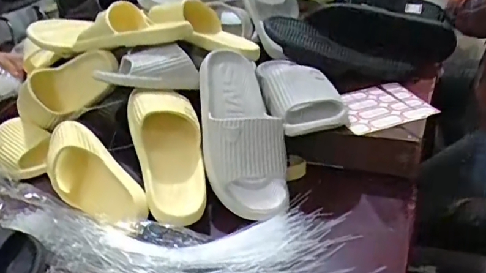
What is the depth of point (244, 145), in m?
0.66
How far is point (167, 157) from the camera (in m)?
0.65
